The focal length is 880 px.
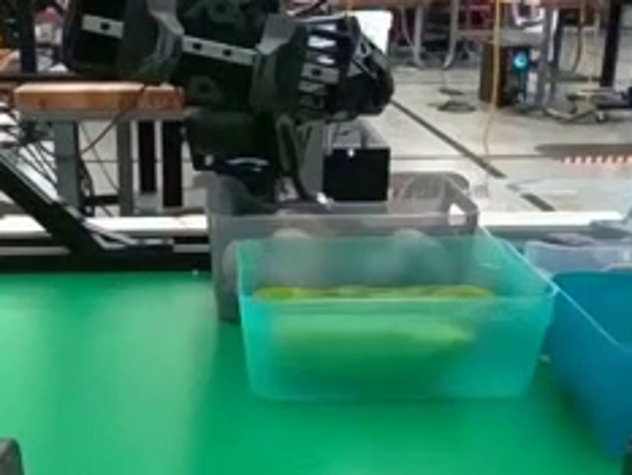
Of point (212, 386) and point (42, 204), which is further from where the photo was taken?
point (42, 204)

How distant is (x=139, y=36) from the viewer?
1.735 ft

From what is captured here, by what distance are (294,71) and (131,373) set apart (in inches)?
8.89

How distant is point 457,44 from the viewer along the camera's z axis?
4.96 meters

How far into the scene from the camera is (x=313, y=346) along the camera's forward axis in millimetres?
530

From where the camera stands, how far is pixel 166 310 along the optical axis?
0.69 m

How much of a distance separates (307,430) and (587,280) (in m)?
0.24

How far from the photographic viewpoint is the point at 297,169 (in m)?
0.74

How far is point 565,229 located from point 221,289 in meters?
0.36

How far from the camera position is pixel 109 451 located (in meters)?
0.48

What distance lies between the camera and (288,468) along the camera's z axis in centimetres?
46.7

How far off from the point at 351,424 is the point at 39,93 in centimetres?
187.9

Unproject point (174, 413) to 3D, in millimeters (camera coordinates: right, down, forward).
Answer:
(-86, 107, 524)

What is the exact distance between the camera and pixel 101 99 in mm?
2121

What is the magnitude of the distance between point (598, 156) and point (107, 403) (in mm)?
3737

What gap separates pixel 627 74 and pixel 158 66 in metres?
4.72

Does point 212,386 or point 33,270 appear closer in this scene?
point 212,386

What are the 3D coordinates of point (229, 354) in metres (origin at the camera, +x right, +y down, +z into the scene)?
(-0.061, 0.082, 0.612)

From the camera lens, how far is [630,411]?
482mm

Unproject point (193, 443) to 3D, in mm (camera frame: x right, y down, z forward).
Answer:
(-70, 117, 491)
